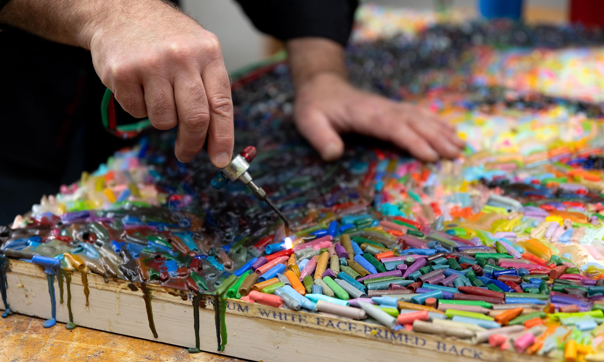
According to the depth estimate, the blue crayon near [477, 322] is 563 millimeters from the camera.
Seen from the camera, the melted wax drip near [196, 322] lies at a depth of 627 millimeters.
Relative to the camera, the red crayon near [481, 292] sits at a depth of 590 millimeters.
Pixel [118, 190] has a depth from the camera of 798 millimeters.
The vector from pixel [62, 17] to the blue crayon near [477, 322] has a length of 436 millimeters.
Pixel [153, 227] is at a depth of 716 millimeters.
